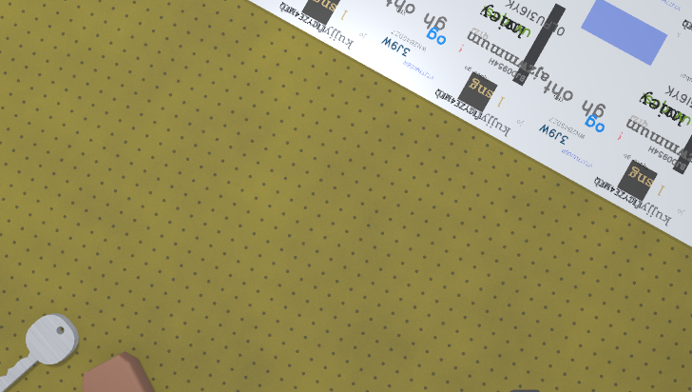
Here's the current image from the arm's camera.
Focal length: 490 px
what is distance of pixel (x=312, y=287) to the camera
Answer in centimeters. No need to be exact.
25 centimeters.
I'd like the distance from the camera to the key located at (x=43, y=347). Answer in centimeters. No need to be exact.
25 centimeters.
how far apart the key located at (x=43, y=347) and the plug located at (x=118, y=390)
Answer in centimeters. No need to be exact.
5 centimeters.
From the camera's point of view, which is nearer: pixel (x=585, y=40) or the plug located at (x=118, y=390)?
The plug located at (x=118, y=390).
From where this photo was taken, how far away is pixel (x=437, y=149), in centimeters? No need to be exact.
25 centimeters.
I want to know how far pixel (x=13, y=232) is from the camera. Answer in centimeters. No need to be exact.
26 centimeters.
